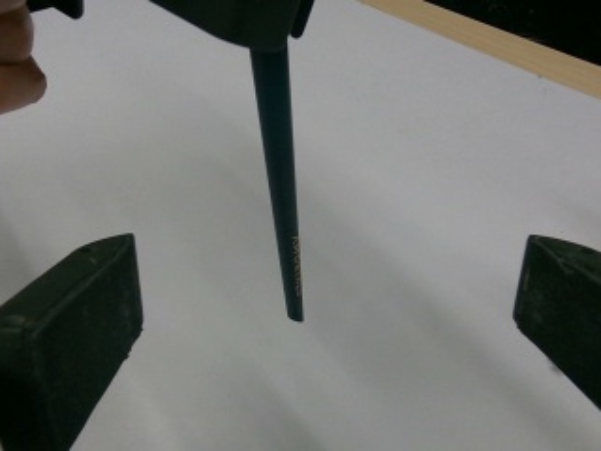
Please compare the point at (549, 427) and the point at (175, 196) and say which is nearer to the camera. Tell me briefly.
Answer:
The point at (549, 427), by the look of it.
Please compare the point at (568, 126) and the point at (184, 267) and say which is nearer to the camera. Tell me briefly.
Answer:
The point at (184, 267), by the look of it.
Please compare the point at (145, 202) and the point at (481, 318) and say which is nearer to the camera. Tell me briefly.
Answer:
The point at (481, 318), by the look of it.
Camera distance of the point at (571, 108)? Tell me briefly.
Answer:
Its depth is about 304 mm.
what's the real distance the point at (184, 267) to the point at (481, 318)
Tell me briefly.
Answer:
They're about 147 mm apart.
